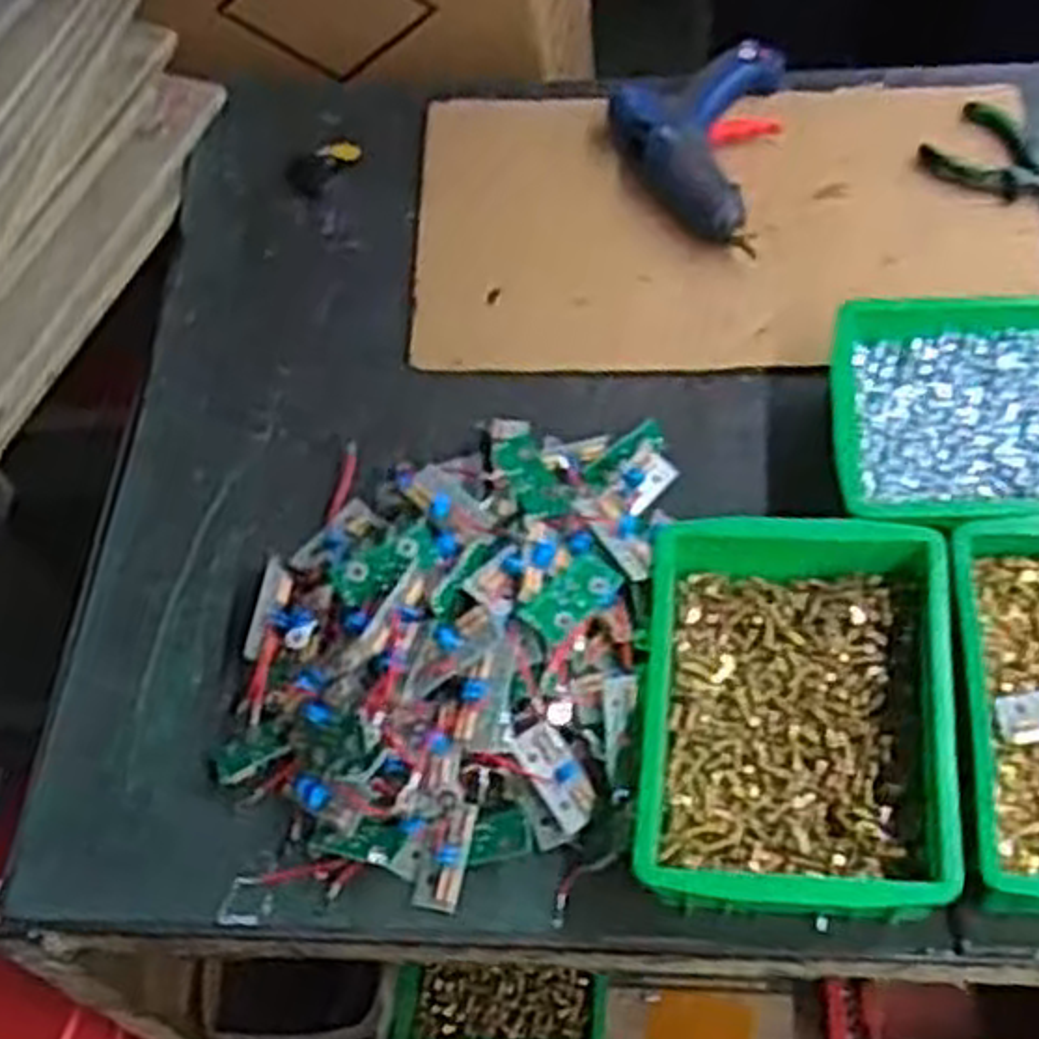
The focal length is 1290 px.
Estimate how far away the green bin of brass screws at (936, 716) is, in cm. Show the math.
Endpoints: (797, 519), (797, 914)
True size ≈ 24.0 cm
Size in the image = 914 - 519 = 395 px
Distance = focal length × true size / size in the image = 1290 × 24.0 / 395 = 78.4 cm
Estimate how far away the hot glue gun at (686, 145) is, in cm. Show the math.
Endpoints: (743, 41), (743, 248)
True size ≈ 16.7 cm
Size in the image = 248 - 41 = 207 px
Distance = focal length × true size / size in the image = 1290 × 16.7 / 207 = 104.1 cm
